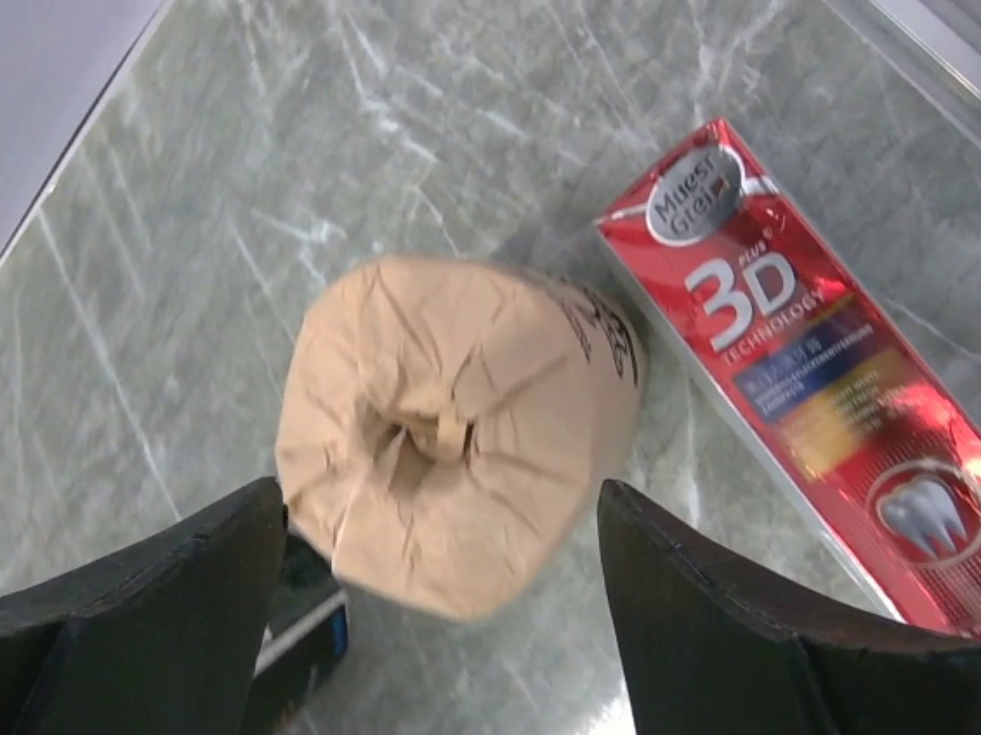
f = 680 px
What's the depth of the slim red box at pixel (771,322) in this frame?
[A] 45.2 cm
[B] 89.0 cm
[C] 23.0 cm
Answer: C
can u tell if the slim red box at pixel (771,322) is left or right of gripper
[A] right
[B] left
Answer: A
